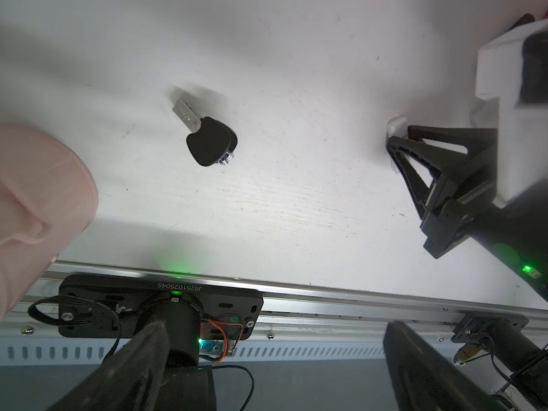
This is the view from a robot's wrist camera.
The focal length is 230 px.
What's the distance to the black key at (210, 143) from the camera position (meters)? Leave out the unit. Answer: 0.163
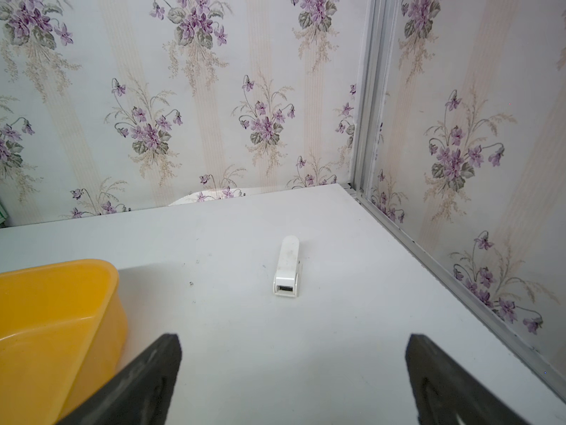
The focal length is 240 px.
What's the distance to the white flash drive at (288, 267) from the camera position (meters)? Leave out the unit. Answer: 0.270
